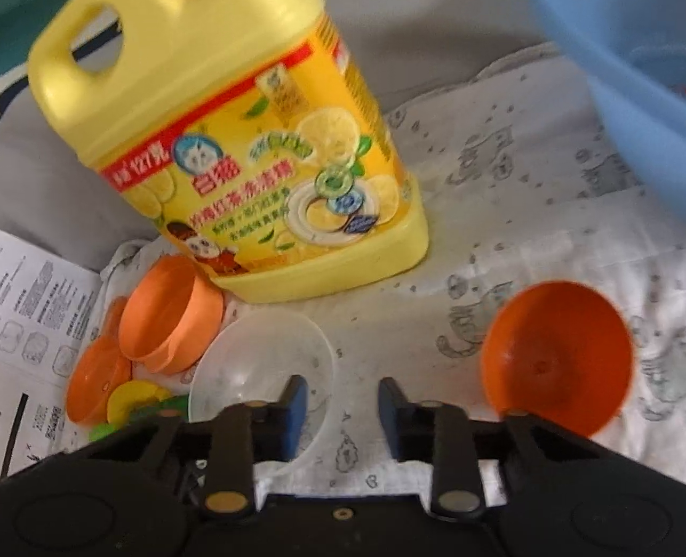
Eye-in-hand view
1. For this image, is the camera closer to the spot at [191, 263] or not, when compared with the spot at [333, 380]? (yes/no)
no
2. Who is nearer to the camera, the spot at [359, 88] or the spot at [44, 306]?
spot at [359, 88]
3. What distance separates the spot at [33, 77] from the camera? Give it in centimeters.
14.0
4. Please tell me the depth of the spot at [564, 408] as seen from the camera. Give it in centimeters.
14.3
